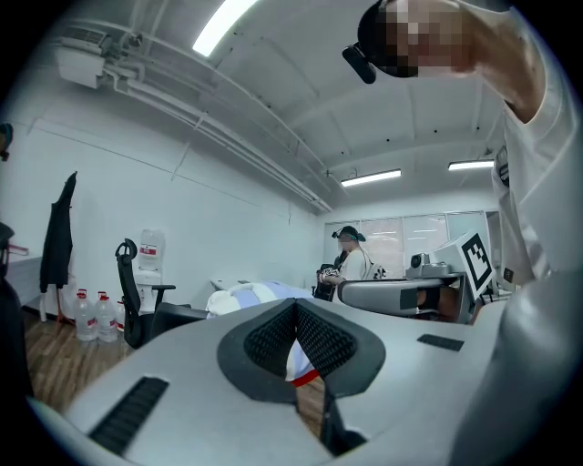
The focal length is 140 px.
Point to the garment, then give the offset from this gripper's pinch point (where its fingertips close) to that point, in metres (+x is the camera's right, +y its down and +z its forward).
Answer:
[241,296], offset (-0.070, 0.028, 0.047)

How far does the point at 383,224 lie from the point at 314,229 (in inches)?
71.24

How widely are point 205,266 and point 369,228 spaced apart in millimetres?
3371

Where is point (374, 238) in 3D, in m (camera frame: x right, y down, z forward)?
(1.942, 0.156, 2.930)

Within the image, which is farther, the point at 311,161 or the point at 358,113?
the point at 311,161

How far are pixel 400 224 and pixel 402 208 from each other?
1.215ft

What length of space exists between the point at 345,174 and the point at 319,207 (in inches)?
42.84

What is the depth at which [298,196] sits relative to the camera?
339.5cm

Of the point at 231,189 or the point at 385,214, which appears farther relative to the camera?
the point at 385,214

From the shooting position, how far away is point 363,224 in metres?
3.155

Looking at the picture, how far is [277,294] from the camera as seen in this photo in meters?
0.164

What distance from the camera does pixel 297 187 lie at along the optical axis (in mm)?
2693

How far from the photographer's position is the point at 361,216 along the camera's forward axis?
3.223 meters

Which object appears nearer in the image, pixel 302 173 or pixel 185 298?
pixel 185 298

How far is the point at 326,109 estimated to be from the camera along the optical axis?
169.2 cm

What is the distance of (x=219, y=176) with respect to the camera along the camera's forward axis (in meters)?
1.852

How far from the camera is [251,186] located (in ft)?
7.638

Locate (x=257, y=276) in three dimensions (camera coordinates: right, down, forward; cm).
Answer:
(-59.9, 78.8, 230.8)
